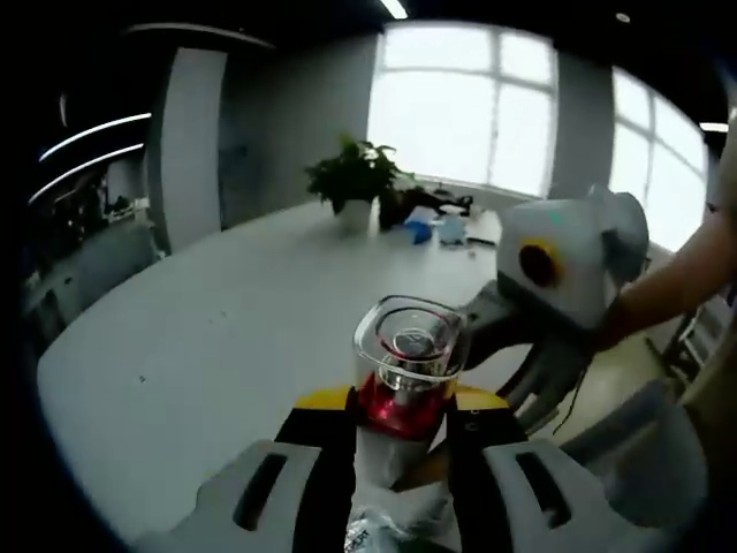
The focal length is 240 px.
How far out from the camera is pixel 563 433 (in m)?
0.22

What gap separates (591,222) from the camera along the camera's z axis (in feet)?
0.27

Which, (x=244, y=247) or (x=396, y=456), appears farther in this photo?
(x=244, y=247)

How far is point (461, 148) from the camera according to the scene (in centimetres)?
187.5

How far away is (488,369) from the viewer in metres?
0.34

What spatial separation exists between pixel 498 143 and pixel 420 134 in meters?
0.70

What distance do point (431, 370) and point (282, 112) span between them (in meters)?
2.98

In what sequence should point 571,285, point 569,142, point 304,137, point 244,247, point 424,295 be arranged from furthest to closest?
point 304,137
point 569,142
point 244,247
point 424,295
point 571,285

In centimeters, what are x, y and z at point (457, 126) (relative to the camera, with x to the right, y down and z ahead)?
(56.8, -138.9, 178.3)

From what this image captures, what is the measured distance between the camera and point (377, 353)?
8.5cm

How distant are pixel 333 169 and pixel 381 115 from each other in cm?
162.0

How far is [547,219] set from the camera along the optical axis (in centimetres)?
9.9

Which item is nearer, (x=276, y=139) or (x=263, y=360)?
(x=263, y=360)

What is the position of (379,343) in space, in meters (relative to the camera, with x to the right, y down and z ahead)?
(-0.005, 0.022, 0.086)

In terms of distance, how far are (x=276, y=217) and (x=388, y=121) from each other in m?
1.53

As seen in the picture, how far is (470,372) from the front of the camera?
336 millimetres

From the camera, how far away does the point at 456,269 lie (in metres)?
0.67

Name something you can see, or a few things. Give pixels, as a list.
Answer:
- crumpled clear packet (386, 524)
